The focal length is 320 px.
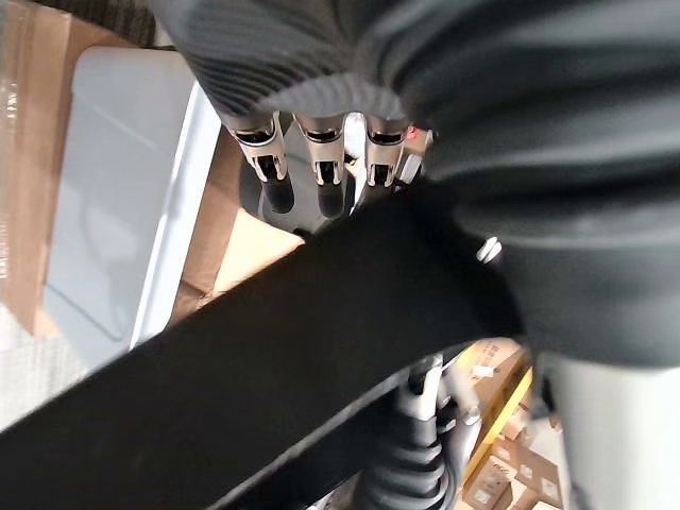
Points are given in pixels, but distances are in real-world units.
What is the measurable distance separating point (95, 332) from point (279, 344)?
0.532 metres

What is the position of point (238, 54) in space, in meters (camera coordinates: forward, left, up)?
(0.070, 0.024, 0.046)

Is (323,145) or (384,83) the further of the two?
(323,145)

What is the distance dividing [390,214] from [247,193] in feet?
1.040

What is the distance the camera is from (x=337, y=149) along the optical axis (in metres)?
0.142

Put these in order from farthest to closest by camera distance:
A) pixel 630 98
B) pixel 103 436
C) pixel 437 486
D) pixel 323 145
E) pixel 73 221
1. pixel 73 221
2. pixel 437 486
3. pixel 323 145
4. pixel 103 436
5. pixel 630 98

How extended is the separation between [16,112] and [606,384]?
76.4cm

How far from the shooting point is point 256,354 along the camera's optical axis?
101mm

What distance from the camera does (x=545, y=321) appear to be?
0.065m

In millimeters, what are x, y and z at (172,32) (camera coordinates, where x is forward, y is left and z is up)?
(70, 39, 50)

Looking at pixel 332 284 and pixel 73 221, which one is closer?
pixel 332 284

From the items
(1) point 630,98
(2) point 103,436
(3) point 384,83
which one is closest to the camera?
(1) point 630,98

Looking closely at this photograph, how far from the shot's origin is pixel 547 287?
0.198 feet

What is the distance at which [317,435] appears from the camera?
7.2 cm

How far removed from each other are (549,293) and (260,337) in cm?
7.0

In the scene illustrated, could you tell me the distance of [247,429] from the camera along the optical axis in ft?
0.327

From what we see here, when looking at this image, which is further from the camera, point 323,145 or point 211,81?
point 323,145

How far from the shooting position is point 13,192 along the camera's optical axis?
0.524 metres

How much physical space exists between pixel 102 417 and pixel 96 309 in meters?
0.460

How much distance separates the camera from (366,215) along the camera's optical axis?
87mm

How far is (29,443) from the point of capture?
0.317 feet

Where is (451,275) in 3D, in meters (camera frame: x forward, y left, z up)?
(0.080, -0.026, -0.003)
